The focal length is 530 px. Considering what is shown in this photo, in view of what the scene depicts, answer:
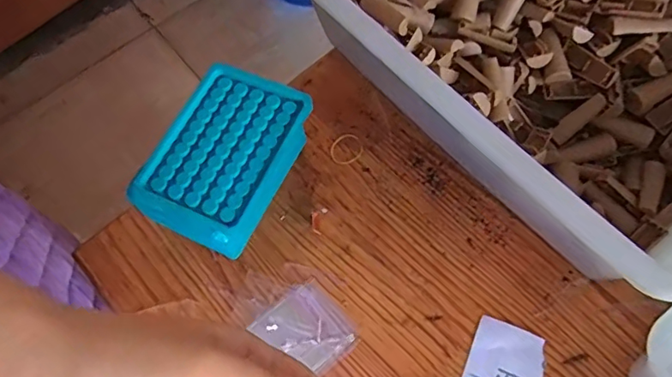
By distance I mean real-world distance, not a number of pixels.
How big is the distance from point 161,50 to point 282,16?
0.29 meters

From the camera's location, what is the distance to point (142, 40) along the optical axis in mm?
1222

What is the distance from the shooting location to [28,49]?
1.20 meters

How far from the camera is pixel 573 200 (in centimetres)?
37.3

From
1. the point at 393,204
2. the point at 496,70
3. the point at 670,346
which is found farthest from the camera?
the point at 393,204

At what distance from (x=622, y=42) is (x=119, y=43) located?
1101mm

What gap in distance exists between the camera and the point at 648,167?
42.0 cm

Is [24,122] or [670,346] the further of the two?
[24,122]

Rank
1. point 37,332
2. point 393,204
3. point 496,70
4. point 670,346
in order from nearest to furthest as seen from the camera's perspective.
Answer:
point 37,332
point 670,346
point 496,70
point 393,204

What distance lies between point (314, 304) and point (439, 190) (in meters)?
0.15

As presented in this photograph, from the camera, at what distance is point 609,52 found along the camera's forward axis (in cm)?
42.4

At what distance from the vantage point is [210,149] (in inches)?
16.66

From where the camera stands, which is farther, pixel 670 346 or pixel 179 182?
pixel 179 182

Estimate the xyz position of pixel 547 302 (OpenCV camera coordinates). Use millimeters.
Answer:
(171, 92, 427)

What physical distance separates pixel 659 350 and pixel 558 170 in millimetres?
155

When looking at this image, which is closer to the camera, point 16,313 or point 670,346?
point 16,313

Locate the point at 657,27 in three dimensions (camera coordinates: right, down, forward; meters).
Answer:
(0.253, -0.127, 0.415)

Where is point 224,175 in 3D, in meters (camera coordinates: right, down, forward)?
(-0.088, -0.010, 0.414)

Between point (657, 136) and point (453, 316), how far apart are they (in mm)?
220

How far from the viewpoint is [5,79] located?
1168mm

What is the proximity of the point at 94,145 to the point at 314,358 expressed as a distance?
36.45 inches

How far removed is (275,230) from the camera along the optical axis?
466 mm

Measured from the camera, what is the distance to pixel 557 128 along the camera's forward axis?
1.409 ft
